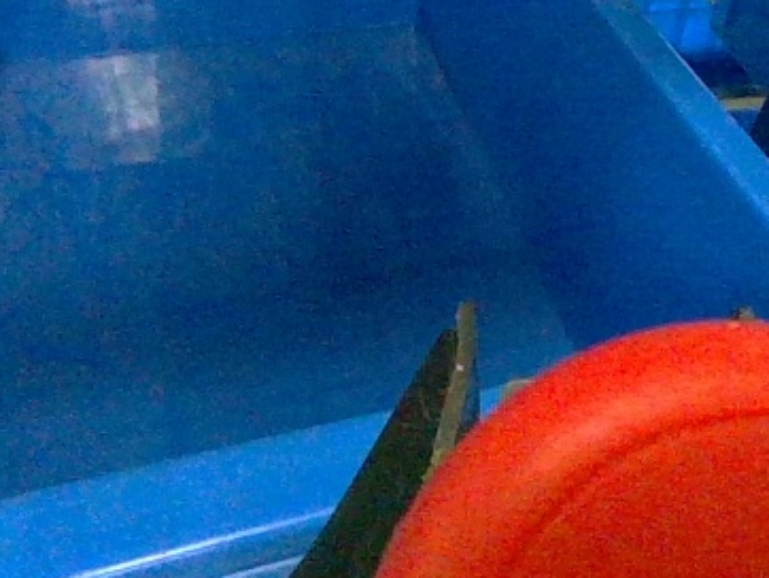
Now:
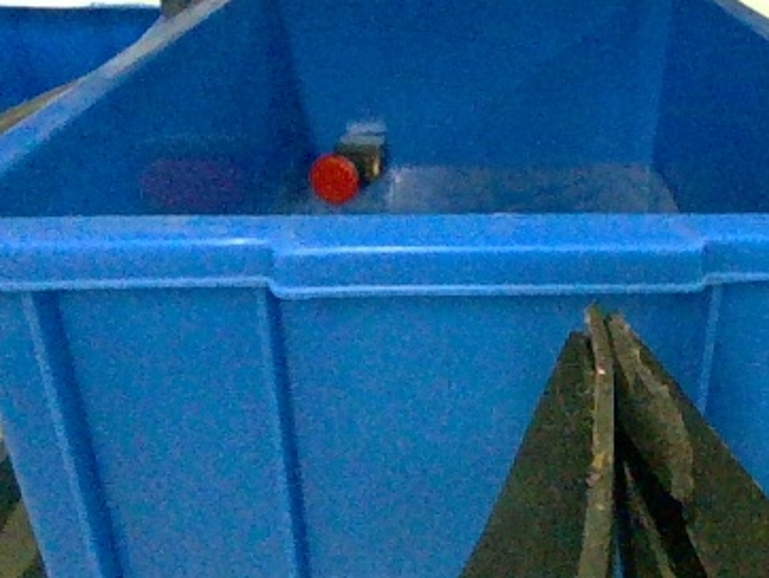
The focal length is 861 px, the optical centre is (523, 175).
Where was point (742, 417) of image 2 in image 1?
hidden
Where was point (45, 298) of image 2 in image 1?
out of view
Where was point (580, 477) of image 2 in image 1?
on the gripper
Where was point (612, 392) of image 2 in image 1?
on the gripper
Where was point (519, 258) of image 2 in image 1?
[274, 539]
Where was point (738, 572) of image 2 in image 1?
on the gripper
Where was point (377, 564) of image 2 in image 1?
out of view
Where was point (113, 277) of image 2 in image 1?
out of view
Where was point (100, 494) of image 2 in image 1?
out of view
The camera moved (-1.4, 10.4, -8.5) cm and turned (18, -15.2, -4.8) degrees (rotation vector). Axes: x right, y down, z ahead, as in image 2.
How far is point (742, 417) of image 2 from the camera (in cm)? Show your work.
Same point in image 1: hidden, so can't triangulate
Depth ≈ 28.8 cm
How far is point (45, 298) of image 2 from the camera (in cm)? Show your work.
Same point in image 1: out of view, so can't triangulate
Depth ≈ 24.7 cm
